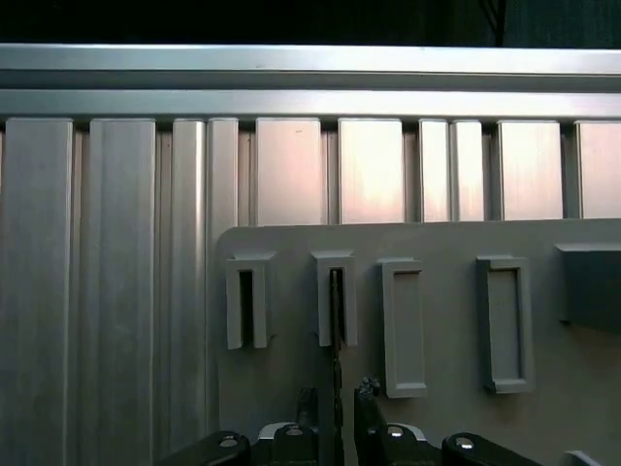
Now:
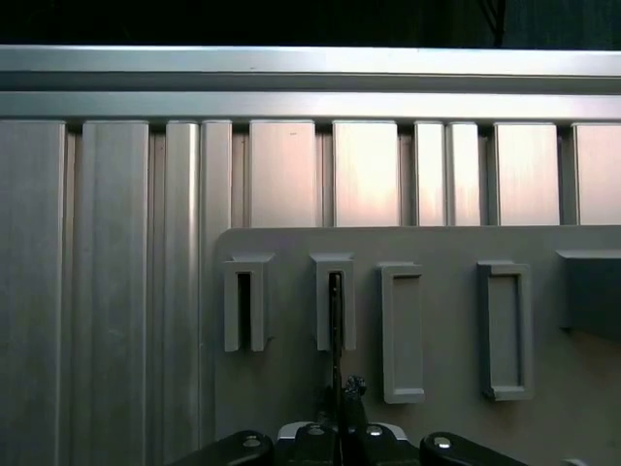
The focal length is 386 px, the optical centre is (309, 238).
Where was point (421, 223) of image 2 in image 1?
[426, 220]
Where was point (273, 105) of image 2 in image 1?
[278, 103]
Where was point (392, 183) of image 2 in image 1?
[397, 180]
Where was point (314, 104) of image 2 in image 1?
[320, 102]
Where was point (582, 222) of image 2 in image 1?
[585, 217]
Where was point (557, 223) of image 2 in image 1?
[559, 217]
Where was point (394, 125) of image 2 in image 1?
[399, 123]
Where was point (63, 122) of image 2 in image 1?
[70, 120]
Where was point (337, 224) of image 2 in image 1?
[341, 222]
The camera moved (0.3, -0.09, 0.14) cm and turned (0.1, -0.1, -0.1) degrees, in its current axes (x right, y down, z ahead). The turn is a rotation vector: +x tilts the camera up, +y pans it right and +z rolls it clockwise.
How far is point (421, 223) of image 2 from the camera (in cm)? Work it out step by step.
Same point in image 1: (426, 220)
Lens distortion: small
Without the rotation = (426, 220) rotated by (-0.1, 0.1, 0.1) degrees = (427, 221)
Parallax in x = 427 - 421 = 6 px, too small to triangulate
Estimated depth: about 18.2 cm
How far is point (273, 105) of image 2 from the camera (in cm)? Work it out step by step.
Same point in image 1: (278, 103)
Lens distortion: small
Without the rotation = (278, 103) rotated by (-0.1, 0.1, 0.1) degrees = (279, 104)
Parallax in x = 279 - 273 = 6 px, too small to triangulate
Estimated depth: about 18.2 cm
